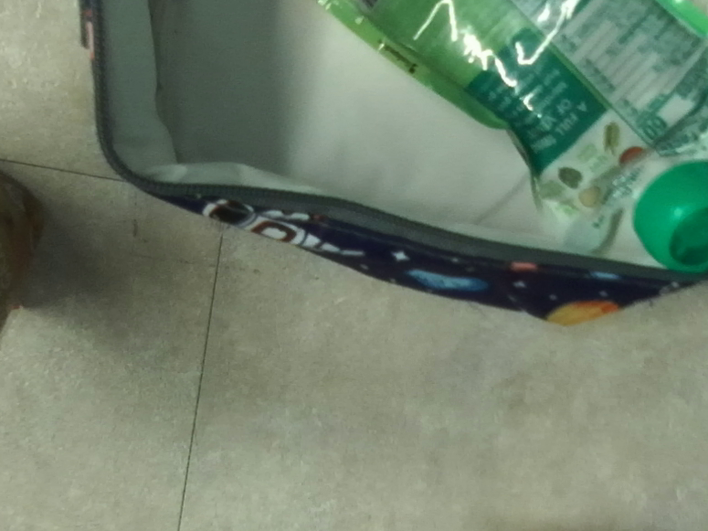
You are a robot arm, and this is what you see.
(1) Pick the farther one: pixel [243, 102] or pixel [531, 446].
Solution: pixel [531, 446]
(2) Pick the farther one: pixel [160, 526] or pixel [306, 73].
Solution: pixel [160, 526]
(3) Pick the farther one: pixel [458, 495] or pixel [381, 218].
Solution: pixel [458, 495]
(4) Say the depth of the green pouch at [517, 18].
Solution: about 29.9 cm
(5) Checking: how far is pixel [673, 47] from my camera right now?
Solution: about 29.9 cm
